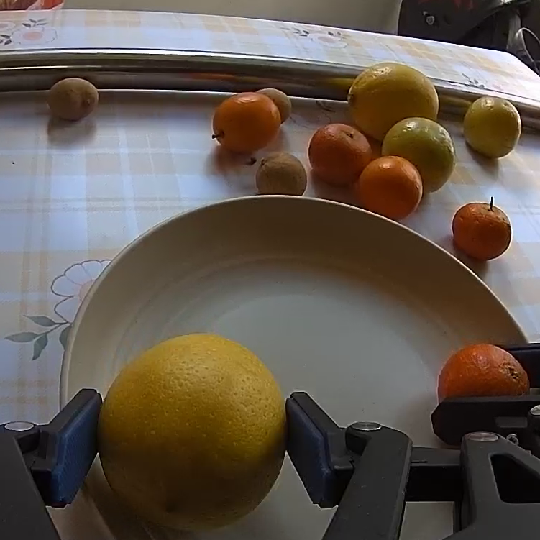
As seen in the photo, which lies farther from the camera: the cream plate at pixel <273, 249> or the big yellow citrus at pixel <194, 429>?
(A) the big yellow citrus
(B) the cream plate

B

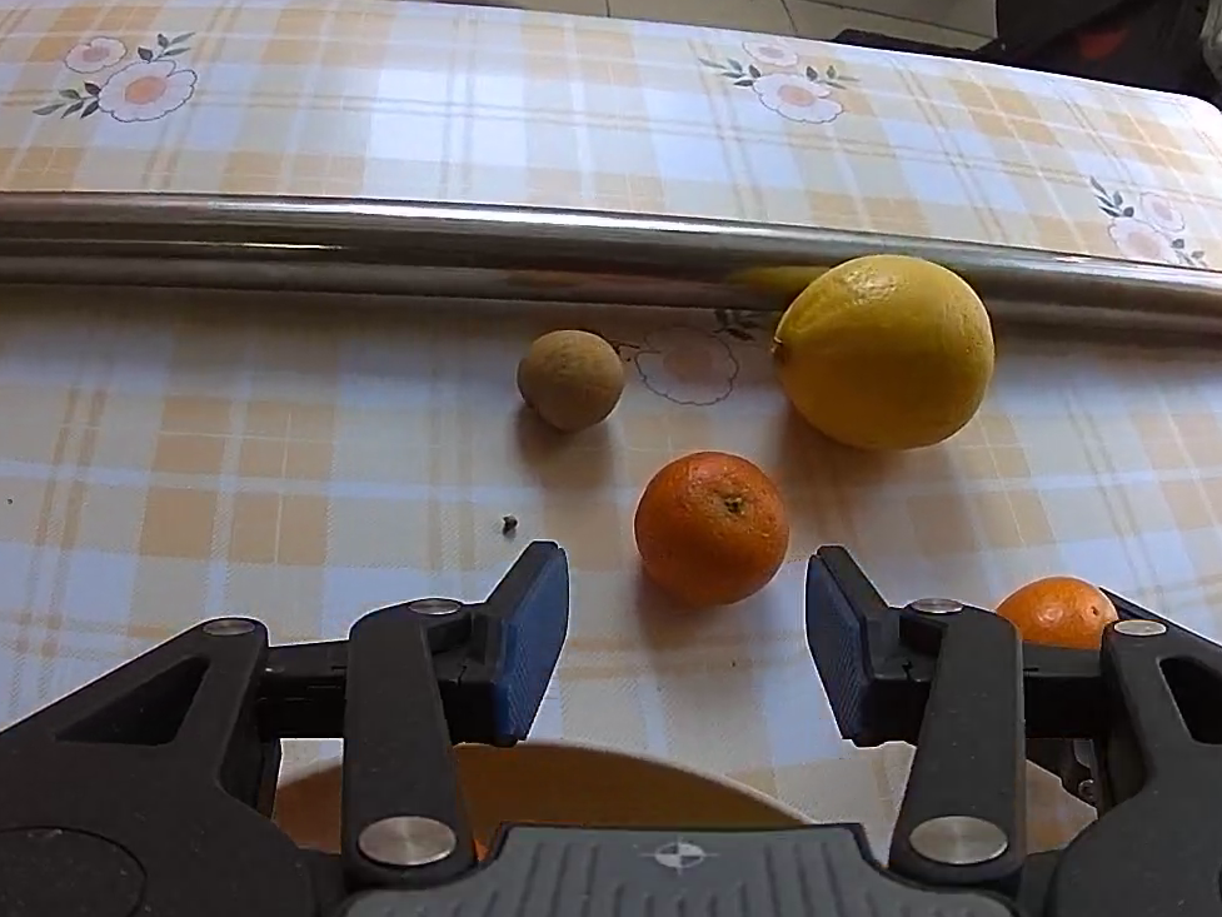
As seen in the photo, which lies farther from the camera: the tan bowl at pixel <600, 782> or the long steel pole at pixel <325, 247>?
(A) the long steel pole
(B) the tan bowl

A

